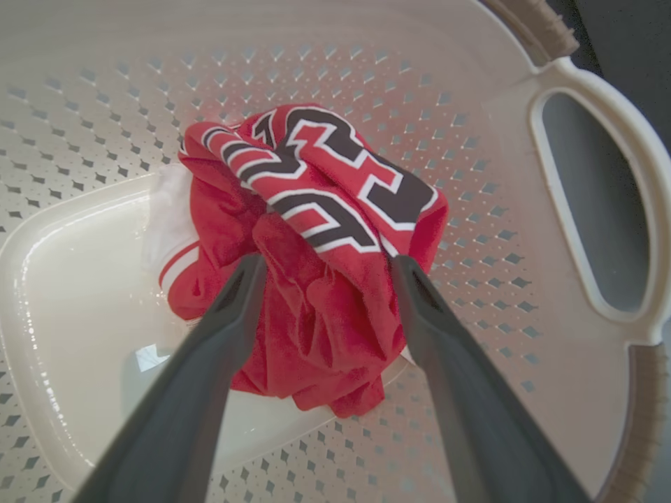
How far back from the lens is the spot at pixel (636,205)? Don't use digits.
three hundred thirty-two millimetres

Which one is closer up, the spot at pixel (230,154) or the spot at pixel (240,423)?
the spot at pixel (230,154)

Can you estimate how far the spot at pixel (240,423) is from the spot at pixel (414,210)? Don't use digits.
one hundred seventy-four millimetres

The spot at pixel (531,247) nearer to the lens than the spot at pixel (323,147)? True or false?
false

how far apart the spot at pixel (230,154) and the spot at pixel (531,247)
Don't use digits.
one hundred thirty-six millimetres

Straight-line distance, the spot at pixel (636,205) to the spot at pixel (323,147)? Don't use digits.
three hundred seventy-six millimetres

What is the distance between the camera and the spot at pixel (600,317)? Don't use digits.
one hundred thirty-two millimetres

distance camera the spot at pixel (414,210)
Don't use digits.
one hundred twenty-two millimetres

